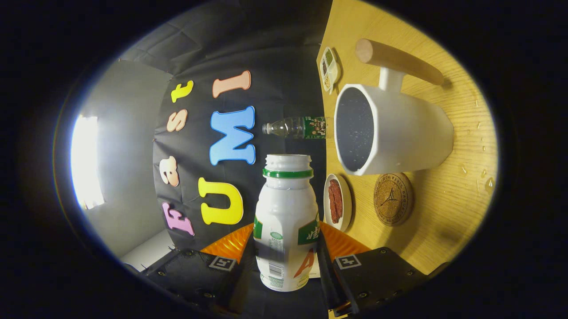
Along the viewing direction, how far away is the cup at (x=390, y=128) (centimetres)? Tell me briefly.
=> 5.5 centimeters or so.
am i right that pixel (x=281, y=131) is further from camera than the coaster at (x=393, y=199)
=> yes
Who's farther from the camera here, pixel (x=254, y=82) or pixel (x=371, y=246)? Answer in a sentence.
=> Pixel (x=254, y=82) is the more distant one.
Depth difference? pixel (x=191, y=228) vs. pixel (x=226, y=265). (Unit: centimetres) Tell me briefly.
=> About 73.5 centimeters.
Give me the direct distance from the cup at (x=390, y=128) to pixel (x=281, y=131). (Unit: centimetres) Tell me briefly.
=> Looks like 27.6 centimeters.
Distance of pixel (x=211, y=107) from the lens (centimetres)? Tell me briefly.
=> Depth: 76.7 centimeters.
